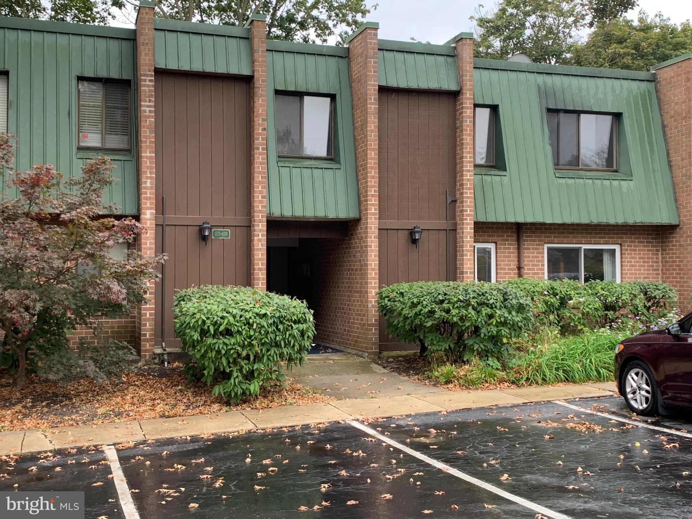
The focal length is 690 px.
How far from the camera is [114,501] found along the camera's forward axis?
5738mm

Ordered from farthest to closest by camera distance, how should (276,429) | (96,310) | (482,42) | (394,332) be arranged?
1. (482,42)
2. (394,332)
3. (96,310)
4. (276,429)

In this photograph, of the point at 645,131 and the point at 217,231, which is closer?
the point at 217,231

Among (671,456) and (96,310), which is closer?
(671,456)

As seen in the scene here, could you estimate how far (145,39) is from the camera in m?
12.5

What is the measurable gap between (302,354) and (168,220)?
461 cm

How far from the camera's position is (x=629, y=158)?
52.9 feet

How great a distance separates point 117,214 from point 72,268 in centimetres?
173

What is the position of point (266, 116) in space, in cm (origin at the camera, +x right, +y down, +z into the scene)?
(-154, -276, 1332)

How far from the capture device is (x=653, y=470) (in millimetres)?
6500

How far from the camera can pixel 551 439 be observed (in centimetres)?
782

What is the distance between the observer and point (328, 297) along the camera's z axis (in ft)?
52.0

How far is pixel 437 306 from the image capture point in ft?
37.2

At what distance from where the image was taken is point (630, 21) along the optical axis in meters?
27.8

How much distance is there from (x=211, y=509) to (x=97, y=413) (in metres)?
4.28

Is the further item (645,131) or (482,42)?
(482,42)

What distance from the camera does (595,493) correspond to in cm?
586

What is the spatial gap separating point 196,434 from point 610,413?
534cm

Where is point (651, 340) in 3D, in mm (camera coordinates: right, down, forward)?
(3894, 1032, 8820)

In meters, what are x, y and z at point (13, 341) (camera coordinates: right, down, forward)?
(-4.73, 1.17, 9.83)

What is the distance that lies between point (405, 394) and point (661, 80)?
11081 mm

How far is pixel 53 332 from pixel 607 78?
44.0 feet

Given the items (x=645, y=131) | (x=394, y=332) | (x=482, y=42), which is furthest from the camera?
(x=482, y=42)
